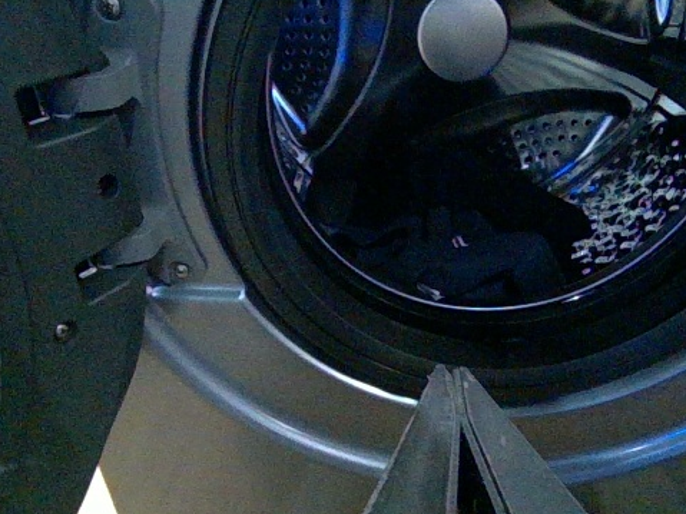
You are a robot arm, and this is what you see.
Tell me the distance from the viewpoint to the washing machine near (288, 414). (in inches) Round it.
approx. 17 in
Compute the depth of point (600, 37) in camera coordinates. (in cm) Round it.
approx. 71 cm
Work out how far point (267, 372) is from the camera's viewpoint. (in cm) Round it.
approx. 41 cm
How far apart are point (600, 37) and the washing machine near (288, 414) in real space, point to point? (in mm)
approx. 606 mm
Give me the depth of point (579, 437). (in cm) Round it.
approx. 43 cm
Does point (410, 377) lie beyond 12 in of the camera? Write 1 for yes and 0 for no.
1
